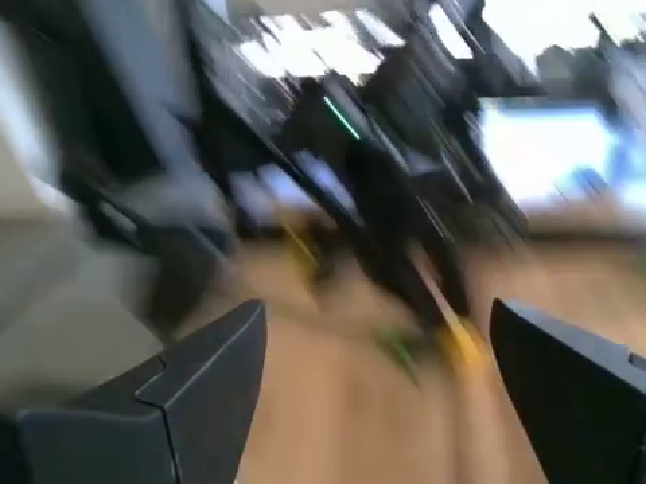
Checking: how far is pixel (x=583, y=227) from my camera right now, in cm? 64.4 cm, roughly.
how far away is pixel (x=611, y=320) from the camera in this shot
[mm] Roughly 501 mm.
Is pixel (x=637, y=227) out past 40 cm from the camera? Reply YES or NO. YES.
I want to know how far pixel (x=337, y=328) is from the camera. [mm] About 541 mm from the camera.
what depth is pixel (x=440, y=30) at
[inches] Maybe 16.2 in.
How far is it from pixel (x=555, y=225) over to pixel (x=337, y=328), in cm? About 38.6 cm.
